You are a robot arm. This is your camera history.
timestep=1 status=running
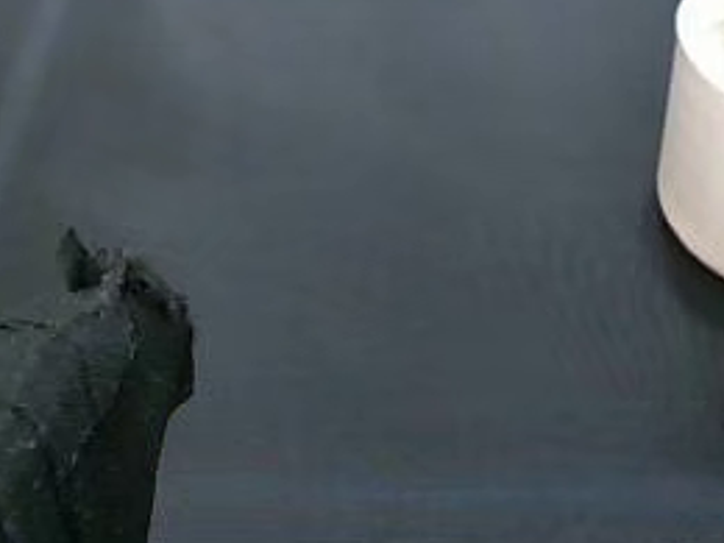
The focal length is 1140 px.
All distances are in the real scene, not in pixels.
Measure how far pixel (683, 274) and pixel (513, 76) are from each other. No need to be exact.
approx. 7 cm

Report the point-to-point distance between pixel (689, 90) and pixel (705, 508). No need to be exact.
approx. 7 cm

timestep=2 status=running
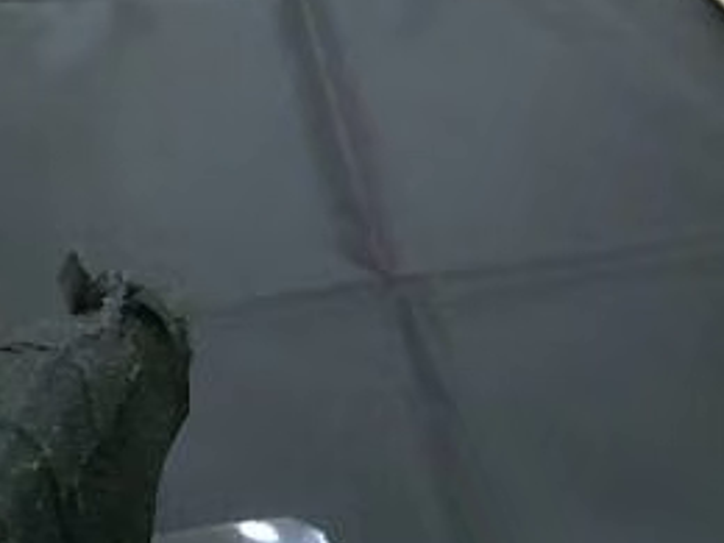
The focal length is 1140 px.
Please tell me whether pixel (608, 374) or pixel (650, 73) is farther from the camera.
pixel (650, 73)

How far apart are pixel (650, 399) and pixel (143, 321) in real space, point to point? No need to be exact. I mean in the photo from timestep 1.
approx. 9 cm

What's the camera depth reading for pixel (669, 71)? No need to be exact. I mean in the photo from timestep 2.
approx. 39 cm

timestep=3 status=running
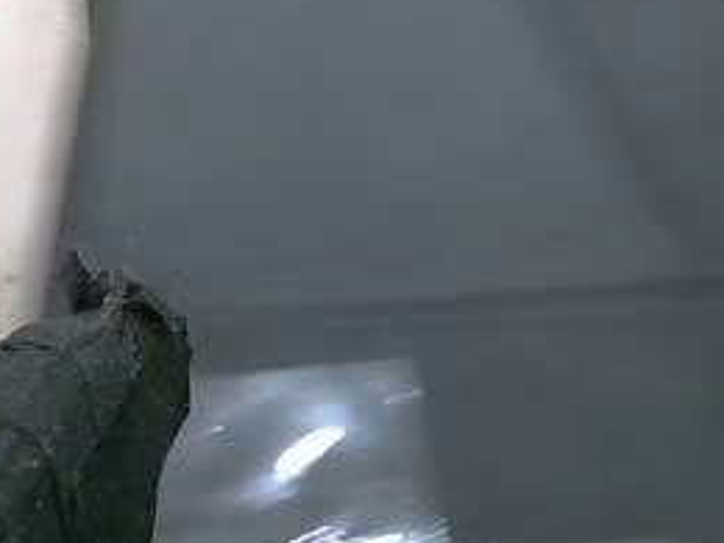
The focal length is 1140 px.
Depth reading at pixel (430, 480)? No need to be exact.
approx. 22 cm

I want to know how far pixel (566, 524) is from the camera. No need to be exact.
approx. 21 cm

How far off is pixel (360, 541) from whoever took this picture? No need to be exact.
approx. 21 cm

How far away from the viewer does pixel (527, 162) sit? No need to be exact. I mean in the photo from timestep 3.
approx. 31 cm

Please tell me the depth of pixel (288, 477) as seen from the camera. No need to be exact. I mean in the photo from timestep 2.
approx. 25 cm

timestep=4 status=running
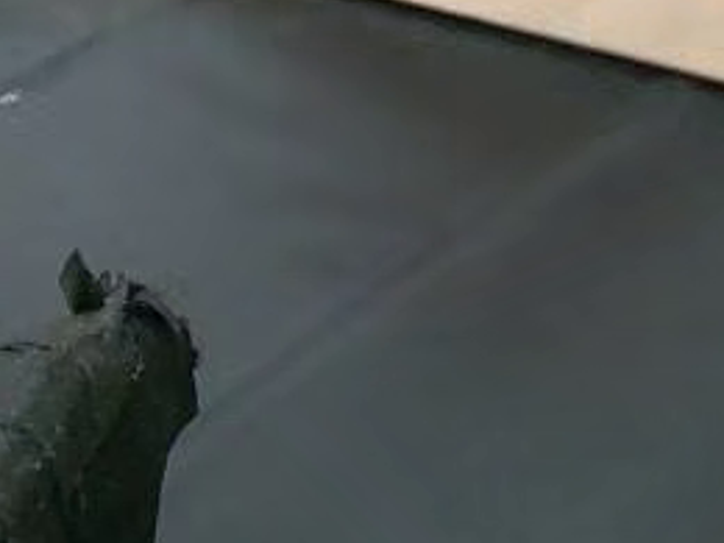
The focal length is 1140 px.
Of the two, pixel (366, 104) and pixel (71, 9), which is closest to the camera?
pixel (366, 104)

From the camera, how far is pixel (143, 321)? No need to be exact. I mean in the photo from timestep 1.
approx. 9 cm

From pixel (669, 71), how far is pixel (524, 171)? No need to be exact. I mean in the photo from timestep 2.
approx. 9 cm

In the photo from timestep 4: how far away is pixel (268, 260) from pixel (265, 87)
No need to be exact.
approx. 9 cm

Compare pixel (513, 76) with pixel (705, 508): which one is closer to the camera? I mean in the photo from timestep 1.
pixel (705, 508)

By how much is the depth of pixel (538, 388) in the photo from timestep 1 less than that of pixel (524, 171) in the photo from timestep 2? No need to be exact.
18 cm

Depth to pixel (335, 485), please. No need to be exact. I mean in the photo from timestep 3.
approx. 22 cm

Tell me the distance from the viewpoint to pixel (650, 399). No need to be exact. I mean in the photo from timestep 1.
approx. 17 cm

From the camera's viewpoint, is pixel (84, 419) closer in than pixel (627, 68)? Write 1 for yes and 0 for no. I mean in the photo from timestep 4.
1

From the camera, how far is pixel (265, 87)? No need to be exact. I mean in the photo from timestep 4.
approx. 37 cm

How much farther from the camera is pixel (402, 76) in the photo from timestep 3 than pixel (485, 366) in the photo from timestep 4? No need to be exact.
10 cm

